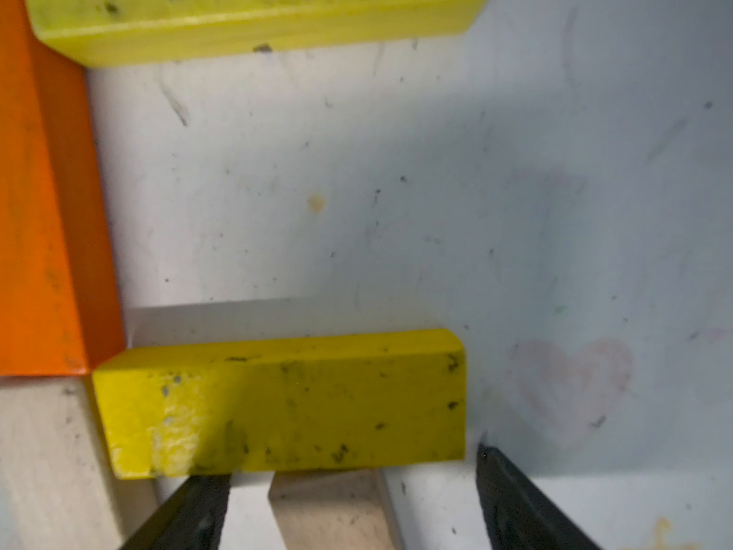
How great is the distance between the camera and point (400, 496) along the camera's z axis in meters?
0.097

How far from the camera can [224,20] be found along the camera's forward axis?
0.197 ft

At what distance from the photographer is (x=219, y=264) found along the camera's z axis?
0.267 feet

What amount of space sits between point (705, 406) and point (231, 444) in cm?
13.5

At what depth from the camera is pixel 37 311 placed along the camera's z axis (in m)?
0.067

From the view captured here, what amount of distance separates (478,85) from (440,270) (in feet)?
0.139

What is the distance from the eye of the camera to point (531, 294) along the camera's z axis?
0.290 feet

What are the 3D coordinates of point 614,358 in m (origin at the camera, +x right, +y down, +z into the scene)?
(0.070, 0.022, 0.093)

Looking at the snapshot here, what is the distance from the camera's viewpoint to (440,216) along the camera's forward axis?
0.274 feet

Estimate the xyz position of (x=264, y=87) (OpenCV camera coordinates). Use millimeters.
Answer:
(-24, -42, 75)

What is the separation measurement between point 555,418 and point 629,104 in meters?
0.079

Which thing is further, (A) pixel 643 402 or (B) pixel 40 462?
(A) pixel 643 402

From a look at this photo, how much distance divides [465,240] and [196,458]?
0.088 metres

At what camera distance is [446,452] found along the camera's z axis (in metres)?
0.081

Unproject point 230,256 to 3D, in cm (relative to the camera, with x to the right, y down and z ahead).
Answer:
(-3.6, -0.4, 8.1)

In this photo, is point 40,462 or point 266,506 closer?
point 40,462

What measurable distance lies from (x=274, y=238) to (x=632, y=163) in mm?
92

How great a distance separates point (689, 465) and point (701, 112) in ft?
0.308

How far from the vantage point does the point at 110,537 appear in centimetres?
7.8

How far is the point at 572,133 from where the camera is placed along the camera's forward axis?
0.082 metres
